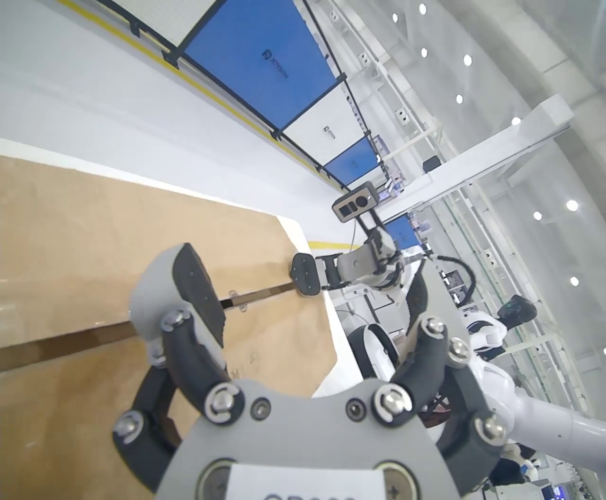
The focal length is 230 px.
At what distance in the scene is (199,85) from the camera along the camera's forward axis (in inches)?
76.98

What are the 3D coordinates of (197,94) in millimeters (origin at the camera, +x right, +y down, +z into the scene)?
(-962, -1341, 1878)

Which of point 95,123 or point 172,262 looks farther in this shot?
point 95,123

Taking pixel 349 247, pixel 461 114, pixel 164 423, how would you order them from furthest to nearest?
pixel 461 114
pixel 349 247
pixel 164 423

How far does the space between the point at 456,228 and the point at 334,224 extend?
14.413ft

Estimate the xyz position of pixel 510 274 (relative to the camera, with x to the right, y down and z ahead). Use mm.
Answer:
(5056, 629, 5443)

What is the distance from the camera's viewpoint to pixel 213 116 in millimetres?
1958

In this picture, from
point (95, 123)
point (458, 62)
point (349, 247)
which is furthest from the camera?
point (458, 62)

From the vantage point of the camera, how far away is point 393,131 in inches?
219.09

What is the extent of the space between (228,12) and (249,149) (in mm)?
1045

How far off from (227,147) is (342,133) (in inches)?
88.15

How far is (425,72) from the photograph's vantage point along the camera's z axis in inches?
209.10

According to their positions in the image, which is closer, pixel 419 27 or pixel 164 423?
pixel 164 423

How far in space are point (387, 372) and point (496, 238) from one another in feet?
19.202

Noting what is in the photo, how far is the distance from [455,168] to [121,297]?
6059 millimetres

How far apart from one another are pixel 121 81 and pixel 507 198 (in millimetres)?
7426

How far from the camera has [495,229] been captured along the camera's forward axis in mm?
5674

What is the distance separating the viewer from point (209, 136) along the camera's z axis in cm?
177.6

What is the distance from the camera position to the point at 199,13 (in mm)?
1552

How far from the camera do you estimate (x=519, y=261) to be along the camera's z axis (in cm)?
535.7

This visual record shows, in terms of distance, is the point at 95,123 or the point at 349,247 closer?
the point at 95,123

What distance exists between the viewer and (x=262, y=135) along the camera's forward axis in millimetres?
2719

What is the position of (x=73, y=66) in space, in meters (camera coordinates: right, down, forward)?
(-1.191, -0.922, 1.002)
